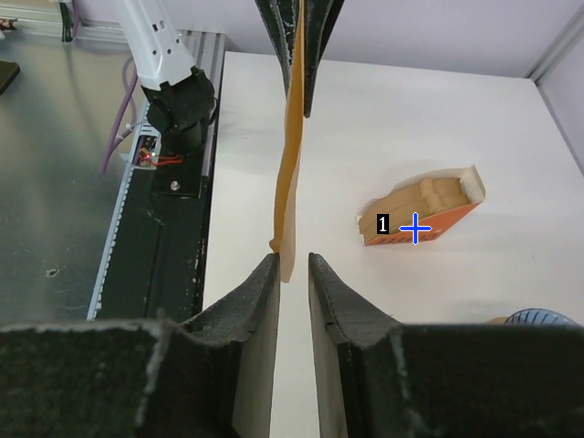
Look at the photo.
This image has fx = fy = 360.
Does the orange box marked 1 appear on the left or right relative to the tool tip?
Right
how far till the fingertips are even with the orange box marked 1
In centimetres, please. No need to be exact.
About 23cm
